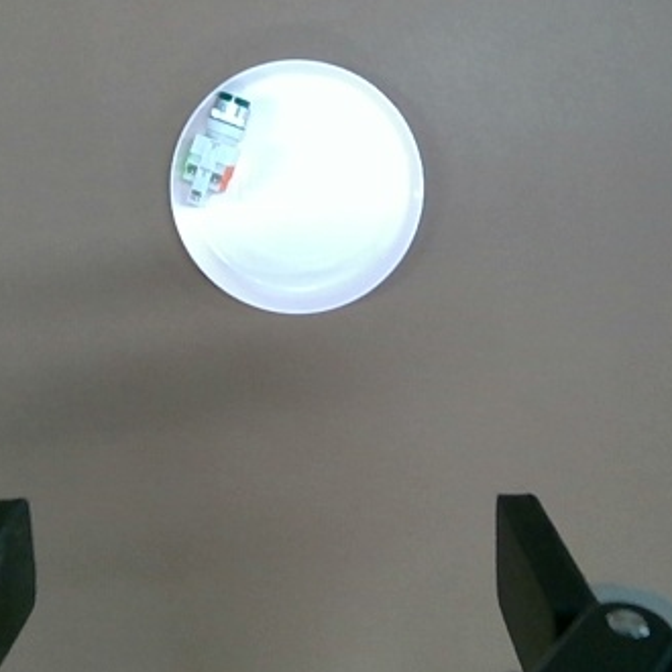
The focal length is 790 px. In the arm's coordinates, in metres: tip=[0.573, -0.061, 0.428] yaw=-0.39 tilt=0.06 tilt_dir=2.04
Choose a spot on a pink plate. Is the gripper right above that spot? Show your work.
Pink plate: pixel (322, 222)
Going straight down, the gripper lands at: (320, 258)
Offset right in the picture ~ 0.002 m
Offset up in the picture ~ 0.027 m
Picture right, in the arm's axes = (cos(yaw), sin(yaw)) = (cos(-0.39), sin(-0.39)) = (0.925, -0.380)
Picture up, in the arm's axes = (-sin(yaw), cos(yaw)) = (0.380, 0.925)
Move = offset right * picture right + offset up * picture up = 0.002 * (0.925, -0.380) + 0.027 * (0.380, 0.925) = (0.012, 0.024) m
Goal = tip + move = (0.573, -0.061) + (0.012, 0.024) = (0.585, -0.037) m
Distance to move = sqrt(0.012**2 + 0.024**2) = 0.027 m
Lined up (within 0.02 m)? 0.027 >= 0.02, so no
